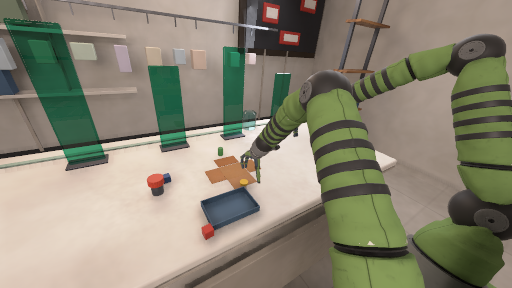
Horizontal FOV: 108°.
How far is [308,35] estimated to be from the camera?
350.2 cm

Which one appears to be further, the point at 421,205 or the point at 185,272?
the point at 421,205

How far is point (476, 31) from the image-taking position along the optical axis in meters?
2.116

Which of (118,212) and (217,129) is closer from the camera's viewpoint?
(118,212)

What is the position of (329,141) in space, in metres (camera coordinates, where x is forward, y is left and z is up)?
(0.310, -0.121, 0.004)

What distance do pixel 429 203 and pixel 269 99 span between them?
2.886 m

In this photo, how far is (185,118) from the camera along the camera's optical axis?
10.141ft

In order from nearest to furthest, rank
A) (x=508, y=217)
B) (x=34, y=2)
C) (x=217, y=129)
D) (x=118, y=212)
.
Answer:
1. (x=508, y=217)
2. (x=118, y=212)
3. (x=217, y=129)
4. (x=34, y=2)

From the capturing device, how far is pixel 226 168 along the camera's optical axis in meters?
1.112

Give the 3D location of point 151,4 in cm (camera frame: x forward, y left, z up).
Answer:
(227.7, 126.5, 168.8)

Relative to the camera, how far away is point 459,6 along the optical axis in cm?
218.6

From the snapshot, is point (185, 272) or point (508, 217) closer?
point (508, 217)

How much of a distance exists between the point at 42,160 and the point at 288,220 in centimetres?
136.2

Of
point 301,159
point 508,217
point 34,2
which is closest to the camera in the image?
point 508,217

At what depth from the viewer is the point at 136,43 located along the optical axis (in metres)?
2.359

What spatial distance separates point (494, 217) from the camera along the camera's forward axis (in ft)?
1.375

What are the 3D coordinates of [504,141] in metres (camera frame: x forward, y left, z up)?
(0.422, -0.557, 0.006)

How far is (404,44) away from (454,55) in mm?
2965

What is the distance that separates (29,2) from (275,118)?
286.9cm

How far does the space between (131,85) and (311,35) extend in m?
3.155

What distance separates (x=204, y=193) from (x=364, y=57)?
11.457 feet

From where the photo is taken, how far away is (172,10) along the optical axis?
240.7 cm

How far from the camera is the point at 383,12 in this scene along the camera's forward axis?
2610mm
